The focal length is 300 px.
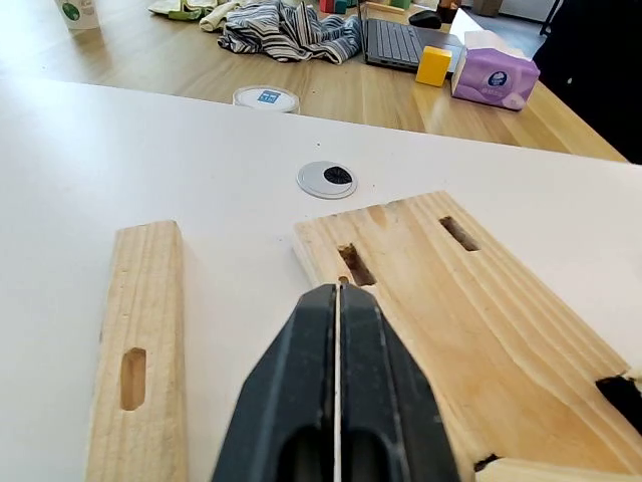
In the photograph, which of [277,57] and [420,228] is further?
[277,57]

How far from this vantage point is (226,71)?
47.2cm

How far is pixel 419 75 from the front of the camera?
0.546 meters

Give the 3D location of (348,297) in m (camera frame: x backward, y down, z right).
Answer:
(-0.082, 0.009, 0.005)

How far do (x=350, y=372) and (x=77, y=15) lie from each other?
750 mm

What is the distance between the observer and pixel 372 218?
21.3cm

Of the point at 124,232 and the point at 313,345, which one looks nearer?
the point at 313,345

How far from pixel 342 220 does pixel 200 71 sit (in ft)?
1.351

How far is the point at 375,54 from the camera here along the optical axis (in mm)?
581

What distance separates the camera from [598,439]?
0.426ft

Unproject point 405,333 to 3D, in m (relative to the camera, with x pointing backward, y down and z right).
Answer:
(-0.155, 0.035, 0.038)

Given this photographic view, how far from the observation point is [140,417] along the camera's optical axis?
5.28 inches

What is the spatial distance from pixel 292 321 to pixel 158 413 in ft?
0.345

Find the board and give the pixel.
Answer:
(471, 292)

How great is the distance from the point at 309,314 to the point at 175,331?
120 mm

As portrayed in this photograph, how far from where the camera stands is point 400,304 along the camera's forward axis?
166mm

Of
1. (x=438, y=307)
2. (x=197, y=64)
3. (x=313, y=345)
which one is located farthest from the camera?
(x=197, y=64)

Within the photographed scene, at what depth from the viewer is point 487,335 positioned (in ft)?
0.520
